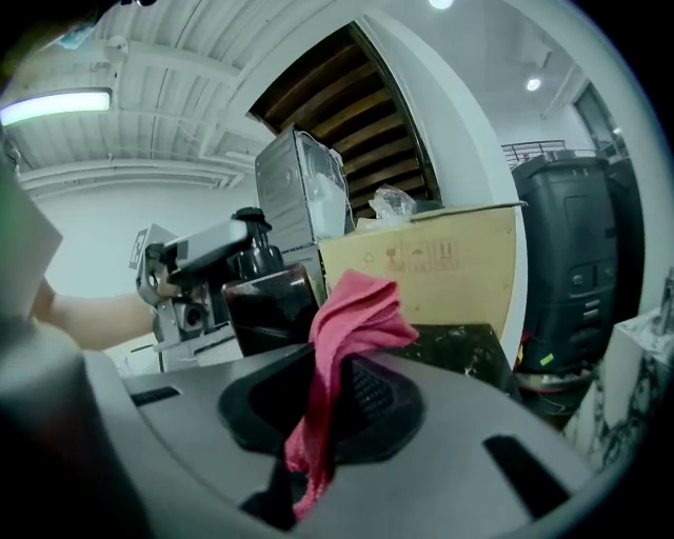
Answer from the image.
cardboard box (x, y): 442,262
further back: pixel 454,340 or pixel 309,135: pixel 309,135
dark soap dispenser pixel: 270,304
